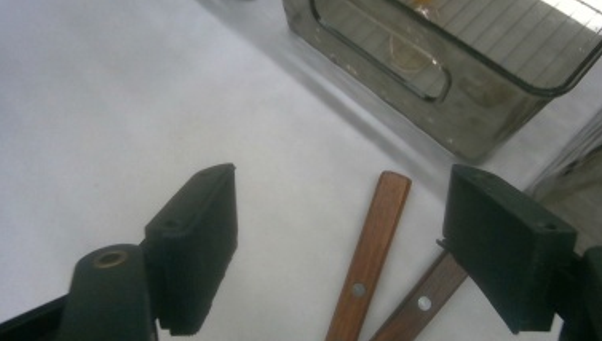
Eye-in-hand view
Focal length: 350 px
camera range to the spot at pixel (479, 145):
16.2 centimeters
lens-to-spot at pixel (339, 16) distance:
17.5 centimeters
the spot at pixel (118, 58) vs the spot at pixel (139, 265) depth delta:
17.7 centimeters
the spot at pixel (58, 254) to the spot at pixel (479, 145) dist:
23.3 centimeters
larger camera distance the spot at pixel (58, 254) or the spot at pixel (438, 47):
The spot at pixel (58, 254)
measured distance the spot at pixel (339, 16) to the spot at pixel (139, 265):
15.5 centimeters
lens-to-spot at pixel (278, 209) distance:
19.1 centimeters
